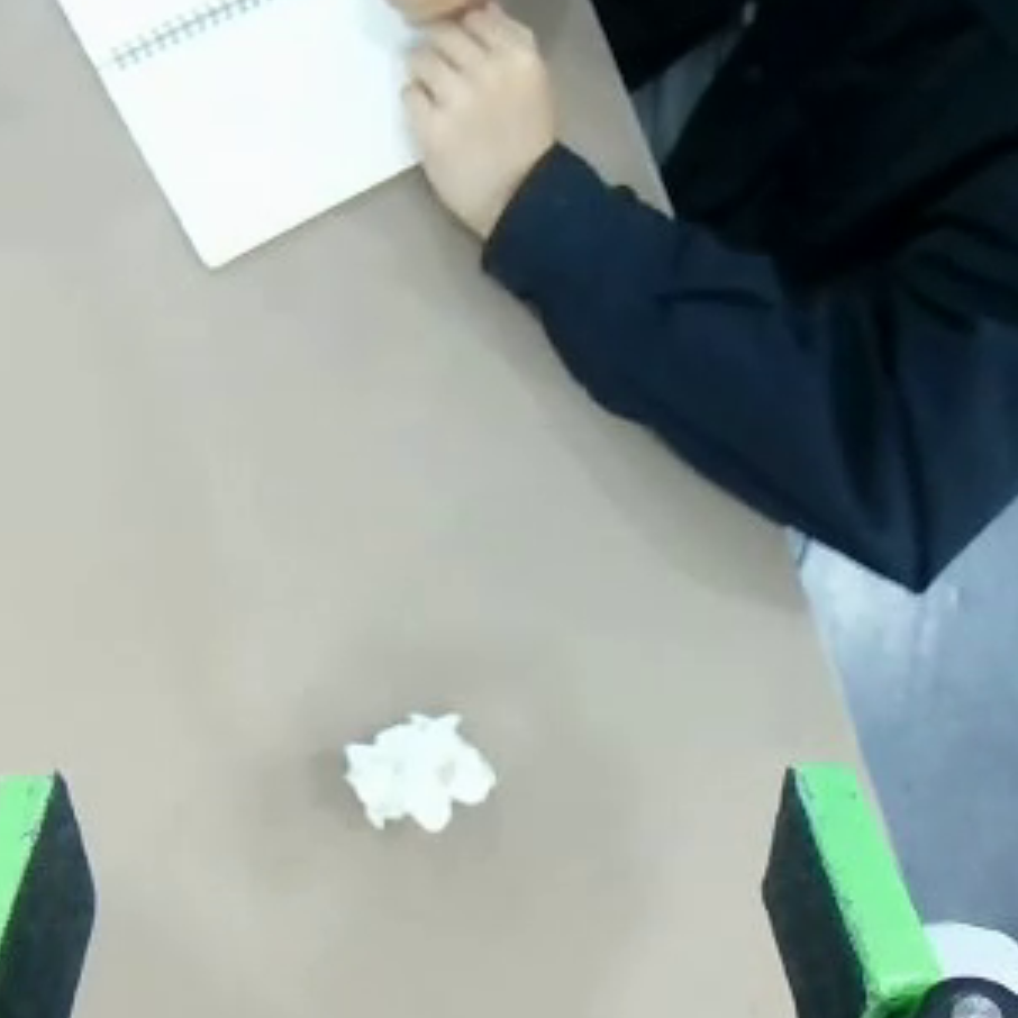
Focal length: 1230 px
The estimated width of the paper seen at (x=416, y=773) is 5.5 cm.
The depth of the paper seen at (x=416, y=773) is 56.0 cm.
